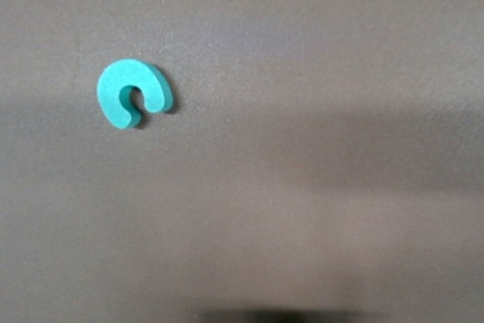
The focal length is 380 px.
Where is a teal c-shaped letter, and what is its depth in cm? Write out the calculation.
Location: (130, 93)
Opposite edges: (100, 106), (164, 76)
Size in pixels = √((164 - 100)² + (106 - 76)²) = 71 px
Physical size ≈ 2.6 cm
Depth = focal length · physical size / size in pixels = 380 · 2.6 / 71 = 13.9 cm
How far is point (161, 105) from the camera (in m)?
0.133
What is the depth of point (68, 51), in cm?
13.7
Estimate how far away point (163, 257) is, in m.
0.156
